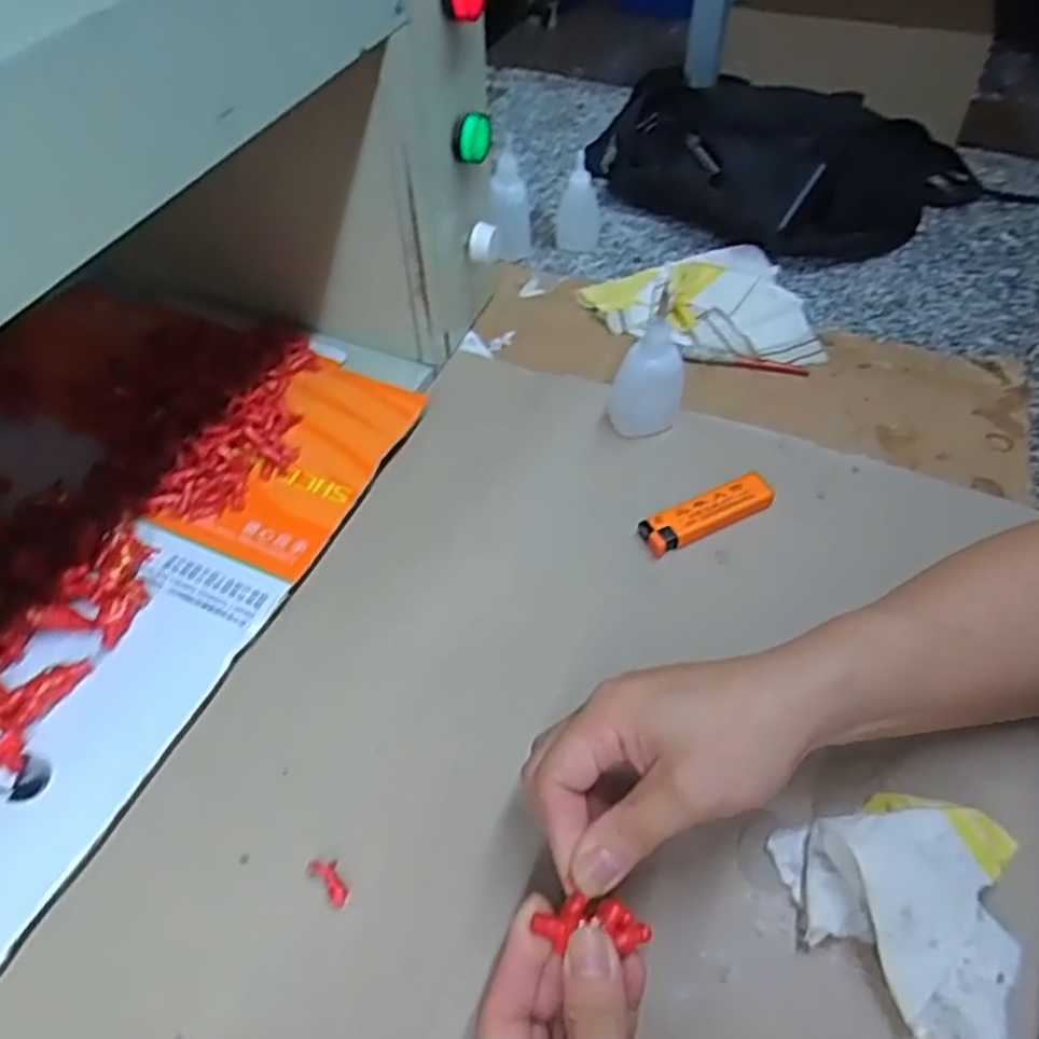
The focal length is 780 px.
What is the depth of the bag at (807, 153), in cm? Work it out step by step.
Edges: (587, 145), (974, 200)
Actual size: about 34.0 cm
Apparent size = sqrt((974 - 587)^2 + (200 - 145)^2) = 391 px
Distance from the camera = focal length * actual size / apparent size = 780 * 34.0 / 391 = 67.8 cm
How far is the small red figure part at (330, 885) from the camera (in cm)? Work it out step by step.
Edges: (310, 860), (344, 906)
Actual size: about 2.5 cm
Apparent size = sqrt((344 - 310)^2 + (906 - 860)^2) = 57 px
Distance from the camera = focal length * actual size / apparent size = 780 * 2.5 / 57 = 34.2 cm
